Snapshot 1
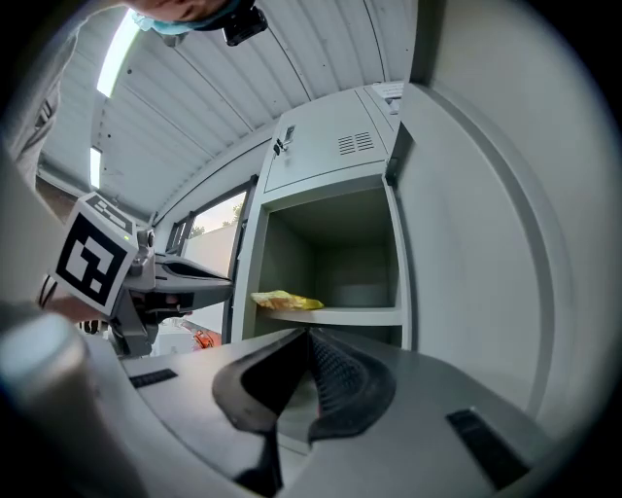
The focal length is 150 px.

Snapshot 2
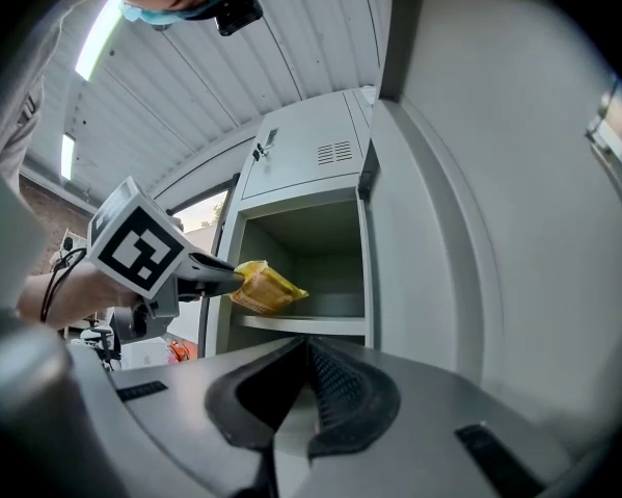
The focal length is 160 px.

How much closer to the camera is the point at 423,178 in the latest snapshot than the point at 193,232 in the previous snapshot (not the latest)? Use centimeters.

198.8

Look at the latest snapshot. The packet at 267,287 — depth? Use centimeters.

24.4

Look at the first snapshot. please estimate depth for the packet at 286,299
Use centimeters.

23.4

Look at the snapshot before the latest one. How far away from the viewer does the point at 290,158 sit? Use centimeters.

30.9

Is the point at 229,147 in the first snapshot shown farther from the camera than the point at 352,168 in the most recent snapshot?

Yes

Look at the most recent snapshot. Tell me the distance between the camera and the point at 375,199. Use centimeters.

19.8

